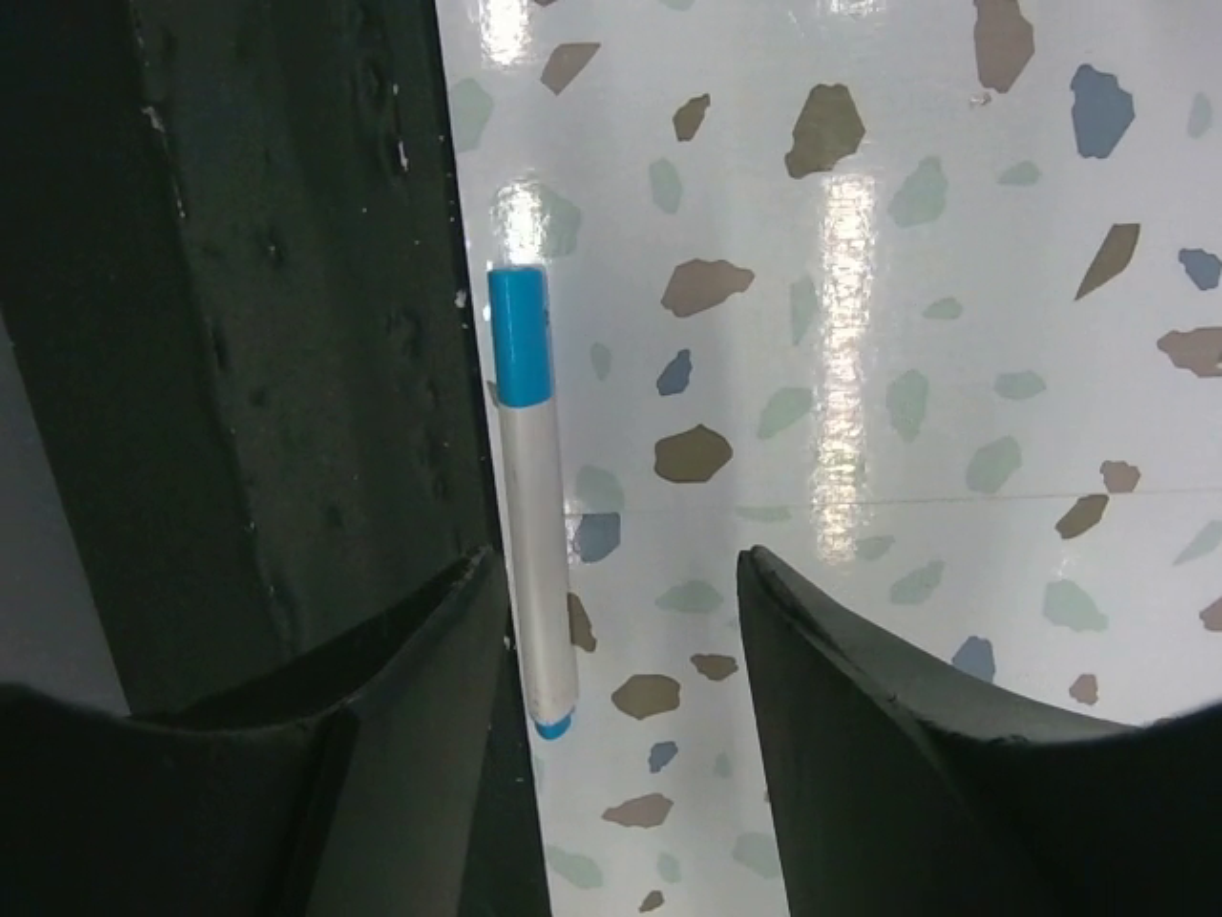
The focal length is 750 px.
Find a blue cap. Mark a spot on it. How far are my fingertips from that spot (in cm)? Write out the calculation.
Where the fingertips would meet: pixel (619, 560), depth ~ 14.9 cm
Blue cap: pixel (516, 287), depth ~ 16.6 cm
Forward = object depth - fingertip depth = 16.6 - 14.9 = 1.7 cm
Right of the fingertips ~ -2.3 cm
Down from the fingertips ~ -5.8 cm
Total distance = sqrt(forward**2 + right**2 + down**2) = sqrt(1.7**2 + (-2.3)**2 + (-5.8)**2) = 6.5 cm
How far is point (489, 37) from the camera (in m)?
0.157
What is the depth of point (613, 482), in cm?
18.8
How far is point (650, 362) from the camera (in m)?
0.178
